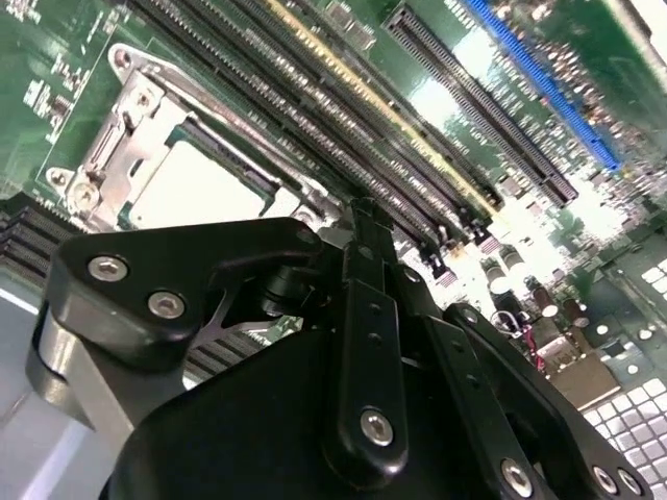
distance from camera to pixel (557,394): 99 millimetres
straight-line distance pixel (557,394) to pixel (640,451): 76 millimetres
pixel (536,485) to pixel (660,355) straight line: 126 millimetres
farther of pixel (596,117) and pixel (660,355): pixel (660,355)
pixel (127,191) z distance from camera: 153 millimetres
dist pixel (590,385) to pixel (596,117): 111 millimetres
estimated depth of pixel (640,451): 141 millimetres
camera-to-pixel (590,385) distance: 165 millimetres
